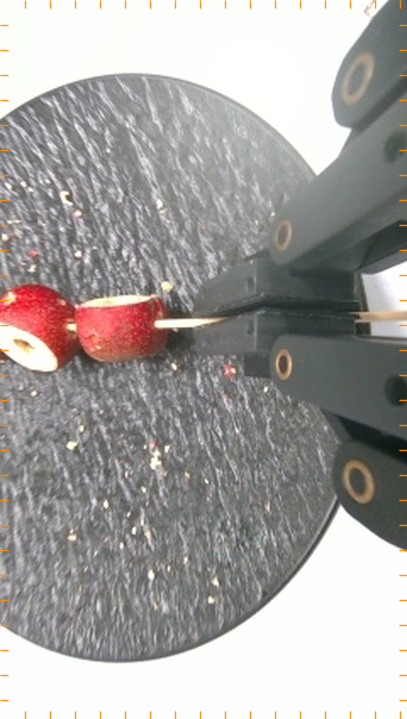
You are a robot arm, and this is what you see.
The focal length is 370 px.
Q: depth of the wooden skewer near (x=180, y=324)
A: Close to 103mm.
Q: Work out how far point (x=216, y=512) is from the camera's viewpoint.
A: 119mm from the camera.
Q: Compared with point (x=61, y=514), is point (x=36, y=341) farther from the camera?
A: No
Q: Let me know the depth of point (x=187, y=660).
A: 137mm or so.
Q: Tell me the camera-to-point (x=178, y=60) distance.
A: It's about 149mm away.
